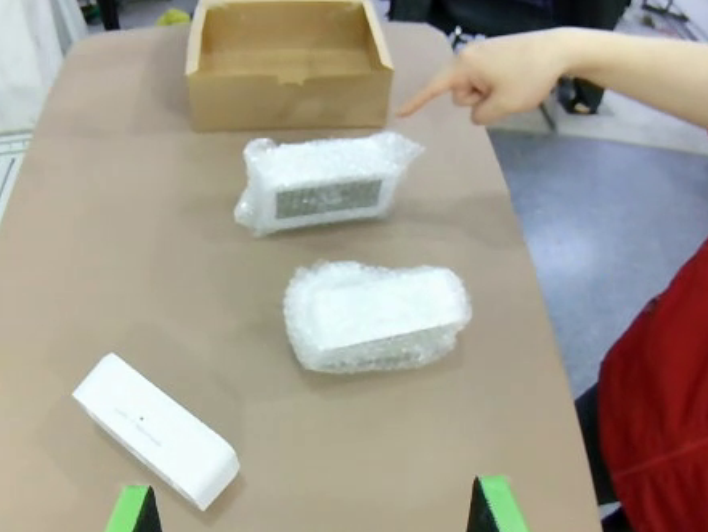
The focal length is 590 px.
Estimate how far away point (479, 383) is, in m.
0.526
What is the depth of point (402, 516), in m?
0.459
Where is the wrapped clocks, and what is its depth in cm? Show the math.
Pixel: (323, 182)
Endpoints: (244, 188), (401, 178)
Size in pixels = √((401 − 244)² + (188 − 178)²) = 157 px
Actual size ≈ 15.9 cm
Distance = focal length × actual size / size in pixels = 590 × 15.9 / 157 = 59.8 cm
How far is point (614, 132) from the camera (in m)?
2.153
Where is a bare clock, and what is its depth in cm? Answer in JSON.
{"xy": [154, 428], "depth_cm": 41.8}
